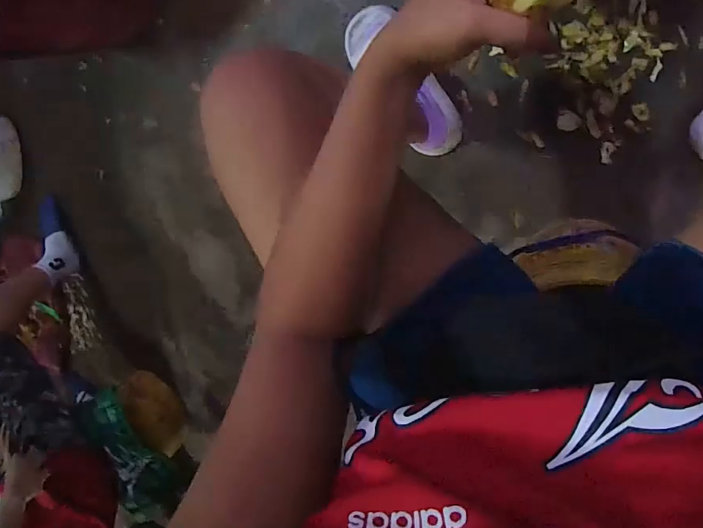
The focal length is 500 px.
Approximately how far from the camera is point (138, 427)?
1067 millimetres

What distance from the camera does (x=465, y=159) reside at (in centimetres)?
77.3

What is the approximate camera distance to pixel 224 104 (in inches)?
14.29

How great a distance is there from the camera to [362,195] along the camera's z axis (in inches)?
12.02

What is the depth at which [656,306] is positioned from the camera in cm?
29.9

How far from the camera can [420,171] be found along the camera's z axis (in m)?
0.81

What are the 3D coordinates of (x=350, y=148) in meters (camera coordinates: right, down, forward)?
(-0.002, -0.070, 0.300)

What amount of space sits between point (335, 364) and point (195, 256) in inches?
35.17

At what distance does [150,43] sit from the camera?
995 mm

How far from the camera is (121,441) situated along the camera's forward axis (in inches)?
41.06

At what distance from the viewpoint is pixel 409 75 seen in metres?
0.29

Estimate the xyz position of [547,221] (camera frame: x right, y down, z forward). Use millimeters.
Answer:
(313, -65, 746)

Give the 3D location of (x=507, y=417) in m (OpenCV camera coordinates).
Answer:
(0.077, 0.082, 0.240)
